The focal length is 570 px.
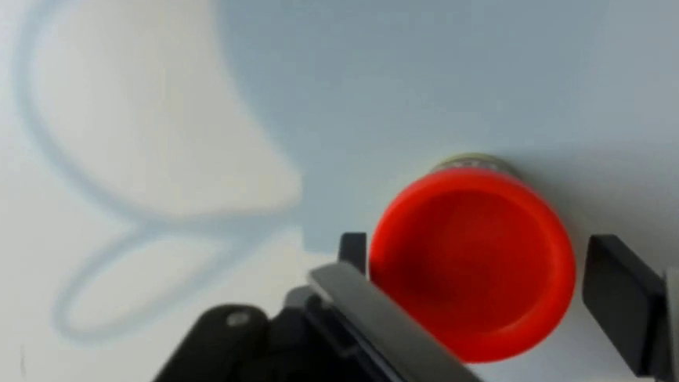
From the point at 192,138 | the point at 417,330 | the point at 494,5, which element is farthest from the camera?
the point at 192,138

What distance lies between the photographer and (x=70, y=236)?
0.237m

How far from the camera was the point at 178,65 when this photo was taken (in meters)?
0.206

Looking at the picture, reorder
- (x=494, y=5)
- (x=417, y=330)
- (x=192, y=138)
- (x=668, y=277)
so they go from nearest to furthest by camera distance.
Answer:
(x=417, y=330) < (x=668, y=277) < (x=494, y=5) < (x=192, y=138)

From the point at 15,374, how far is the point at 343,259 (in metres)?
0.198

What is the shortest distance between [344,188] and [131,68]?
3.46 inches

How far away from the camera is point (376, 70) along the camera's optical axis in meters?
0.192

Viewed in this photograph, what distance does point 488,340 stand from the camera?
15.0 cm

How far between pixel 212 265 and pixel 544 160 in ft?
0.424

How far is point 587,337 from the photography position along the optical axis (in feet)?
0.656

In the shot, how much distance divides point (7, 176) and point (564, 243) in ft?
0.688

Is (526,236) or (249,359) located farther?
(526,236)

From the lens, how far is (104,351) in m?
0.248

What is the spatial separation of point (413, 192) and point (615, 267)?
5.7cm

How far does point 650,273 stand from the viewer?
0.451 feet

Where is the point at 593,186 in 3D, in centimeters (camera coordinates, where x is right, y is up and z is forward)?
(8.4, 0.1, 18.7)

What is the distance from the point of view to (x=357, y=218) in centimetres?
20.8

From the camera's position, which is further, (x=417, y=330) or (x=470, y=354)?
(x=470, y=354)

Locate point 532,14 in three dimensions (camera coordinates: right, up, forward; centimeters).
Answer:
(6.1, 5.6, 17.7)

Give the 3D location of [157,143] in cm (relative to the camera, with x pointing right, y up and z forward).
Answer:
(-6.7, 1.8, 21.7)

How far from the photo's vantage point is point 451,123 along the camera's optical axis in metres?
0.191

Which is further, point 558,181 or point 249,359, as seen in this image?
point 558,181

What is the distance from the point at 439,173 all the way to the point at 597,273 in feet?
0.180
